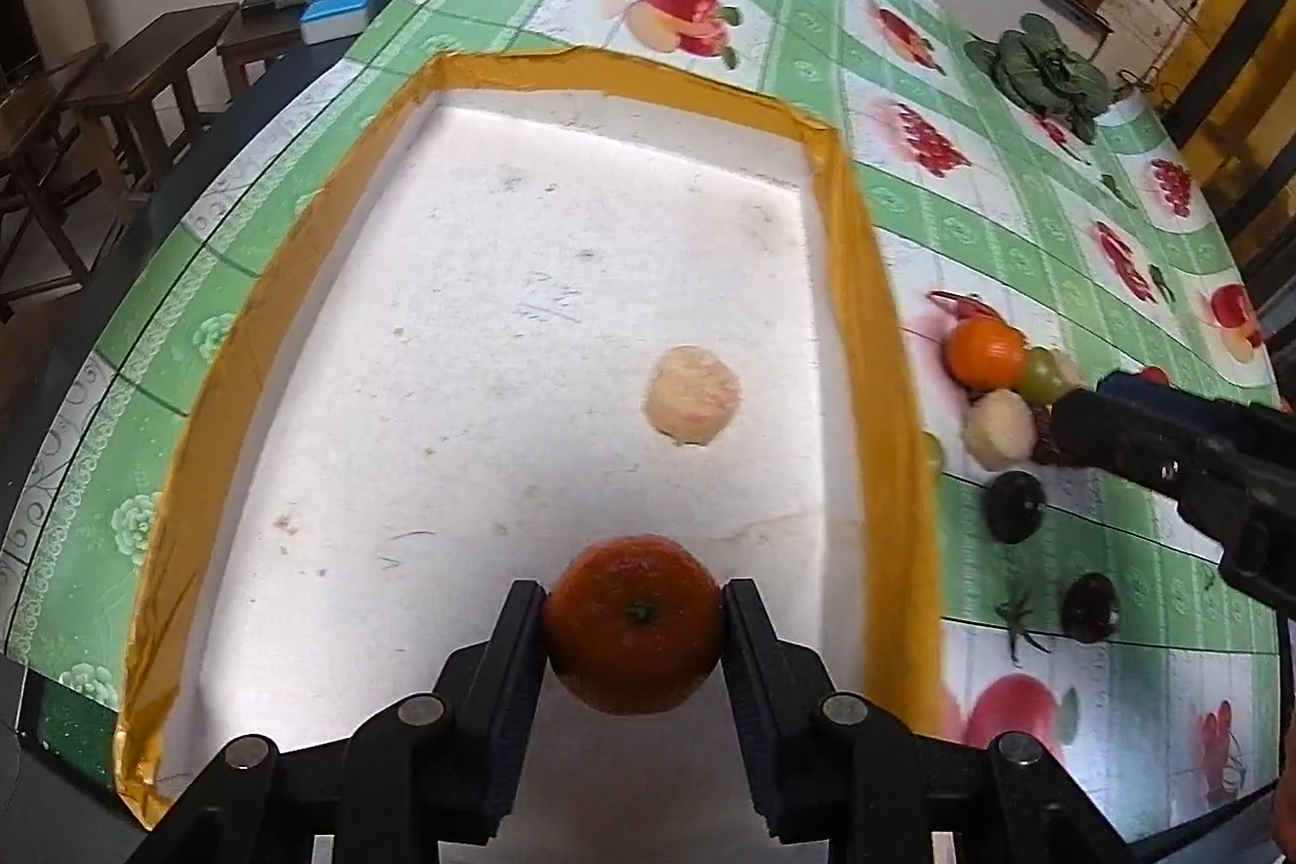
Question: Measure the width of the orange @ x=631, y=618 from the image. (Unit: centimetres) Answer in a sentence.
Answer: Width-wise, the orange @ x=631, y=618 comes in at 3.2cm.

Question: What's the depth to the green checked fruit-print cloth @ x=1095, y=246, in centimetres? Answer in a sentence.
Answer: The distance from the camera to the green checked fruit-print cloth @ x=1095, y=246 is 34.4cm.

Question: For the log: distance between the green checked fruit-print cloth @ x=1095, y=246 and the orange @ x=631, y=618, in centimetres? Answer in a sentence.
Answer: The orange @ x=631, y=618 lies at a distance from the green checked fruit-print cloth @ x=1095, y=246 of about 47.4cm.

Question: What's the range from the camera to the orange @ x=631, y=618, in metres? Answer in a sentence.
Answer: The camera is separated from the orange @ x=631, y=618 by 0.101m.

